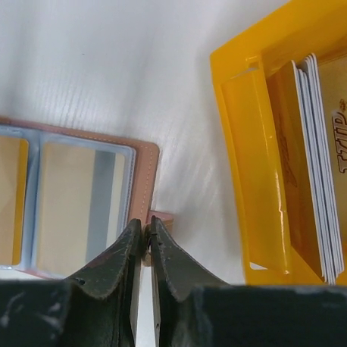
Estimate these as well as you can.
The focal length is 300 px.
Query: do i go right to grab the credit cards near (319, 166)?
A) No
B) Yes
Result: B
